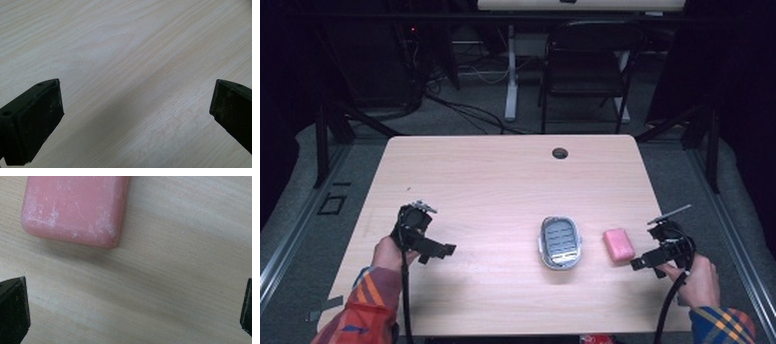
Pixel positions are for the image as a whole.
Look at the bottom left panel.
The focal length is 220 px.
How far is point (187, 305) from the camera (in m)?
0.14
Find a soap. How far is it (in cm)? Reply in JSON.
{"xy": [76, 195], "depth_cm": 11.0}
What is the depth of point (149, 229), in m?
0.14
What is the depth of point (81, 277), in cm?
14.2
